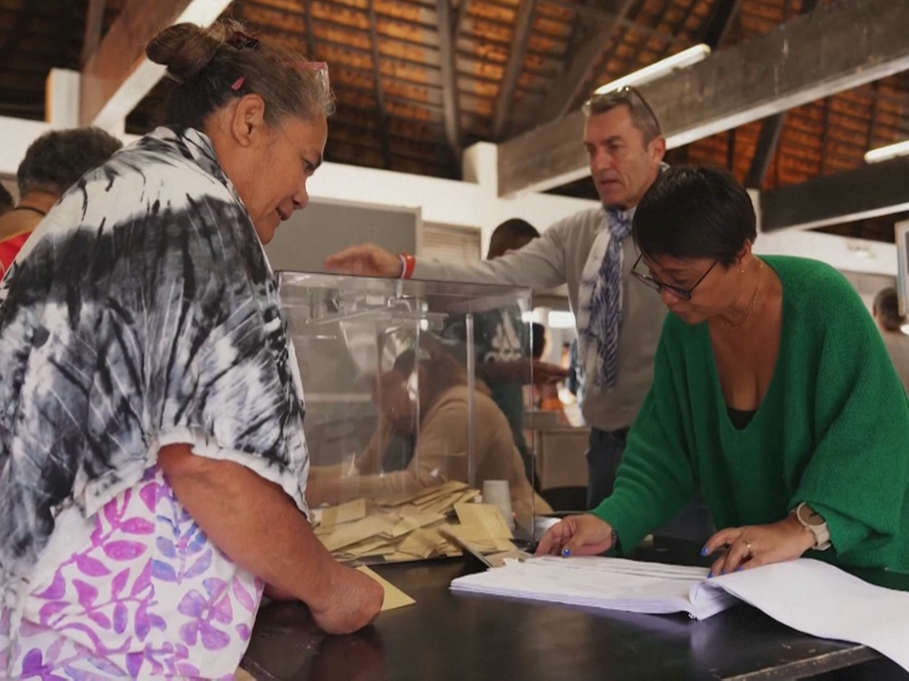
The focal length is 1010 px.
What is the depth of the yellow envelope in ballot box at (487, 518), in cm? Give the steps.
Endpoints: (454, 505), (512, 537)
Physical size ≈ 12.2 cm
Apparent size = √((512 - 454)² + (537 - 505)²) = 66 px
Distance = focal length · physical size / apparent size = 1010 · 12.2 / 66 = 186.7 cm
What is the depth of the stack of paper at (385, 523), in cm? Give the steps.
Endpoints: (315, 532), (478, 501)
Physical size ≈ 29.5 cm
Apparent size = √((478 - 315)² + (532 - 501)²) = 166 px
Distance = focal length · physical size / apparent size = 1010 · 29.5 / 166 = 179.5 cm
